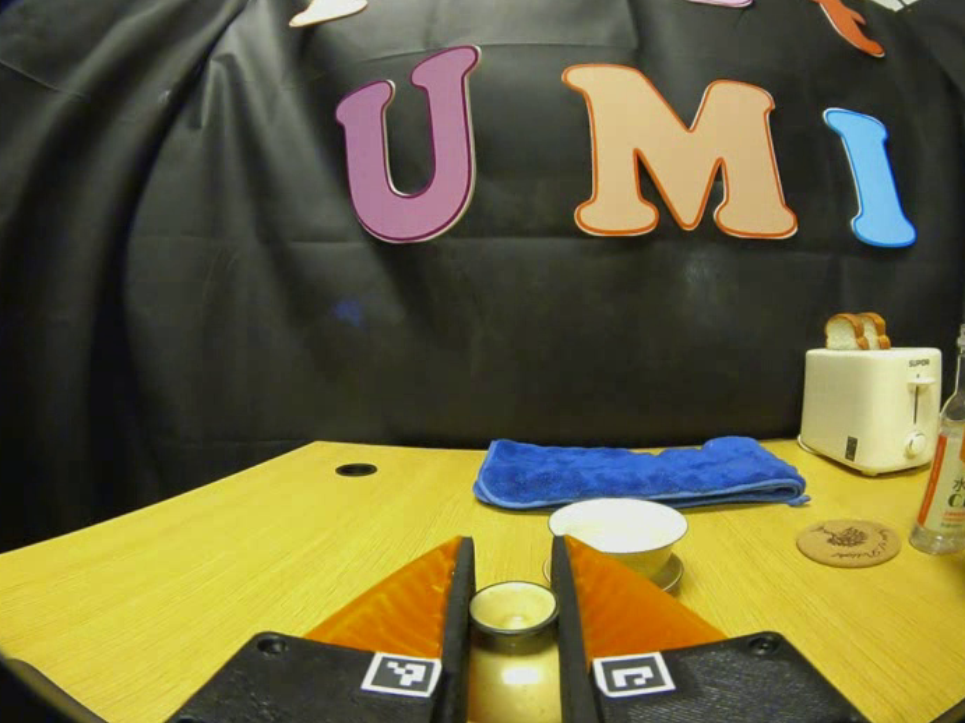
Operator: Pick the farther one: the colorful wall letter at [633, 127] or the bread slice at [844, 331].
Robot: colorful wall letter
